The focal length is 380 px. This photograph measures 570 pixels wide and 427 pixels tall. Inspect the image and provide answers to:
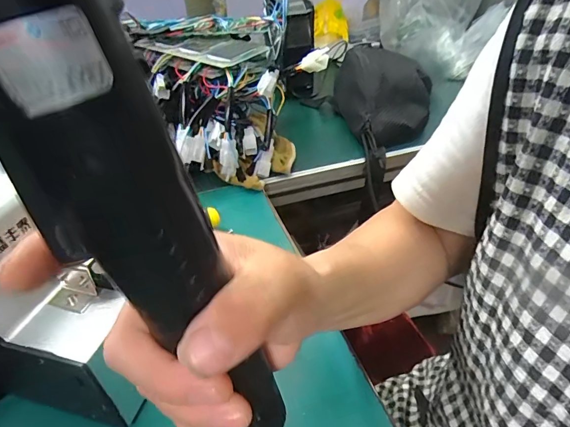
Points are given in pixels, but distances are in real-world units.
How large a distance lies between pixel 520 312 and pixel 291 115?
49.6cm

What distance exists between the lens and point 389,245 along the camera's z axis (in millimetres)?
255

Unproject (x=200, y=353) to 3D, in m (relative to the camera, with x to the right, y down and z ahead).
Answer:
(-0.026, 0.043, 0.114)

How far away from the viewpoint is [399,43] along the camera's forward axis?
33.68 inches

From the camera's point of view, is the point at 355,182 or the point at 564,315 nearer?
the point at 564,315

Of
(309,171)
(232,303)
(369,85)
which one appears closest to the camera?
(232,303)

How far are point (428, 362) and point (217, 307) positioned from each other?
1.303 feet

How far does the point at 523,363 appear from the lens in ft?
0.651

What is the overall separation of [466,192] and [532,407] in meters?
0.130

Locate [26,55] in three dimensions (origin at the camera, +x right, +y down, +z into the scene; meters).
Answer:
(-0.051, -0.031, 0.076)

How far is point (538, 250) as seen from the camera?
0.643 feet

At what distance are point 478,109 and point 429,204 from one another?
6.8 centimetres

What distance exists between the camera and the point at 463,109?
10.01 inches

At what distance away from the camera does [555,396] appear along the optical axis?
184mm

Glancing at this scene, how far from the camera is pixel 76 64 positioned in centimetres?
8.1

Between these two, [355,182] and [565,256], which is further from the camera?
[355,182]

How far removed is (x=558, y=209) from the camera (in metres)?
0.189

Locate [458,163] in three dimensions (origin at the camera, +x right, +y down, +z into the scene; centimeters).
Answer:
(11.0, -3.1, 24.9)

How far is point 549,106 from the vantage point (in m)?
0.193

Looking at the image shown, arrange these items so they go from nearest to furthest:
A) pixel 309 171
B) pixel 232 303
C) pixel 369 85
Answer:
pixel 232 303 → pixel 309 171 → pixel 369 85

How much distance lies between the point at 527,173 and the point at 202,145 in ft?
1.090

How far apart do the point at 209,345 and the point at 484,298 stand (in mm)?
191

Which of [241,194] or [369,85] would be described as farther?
[369,85]
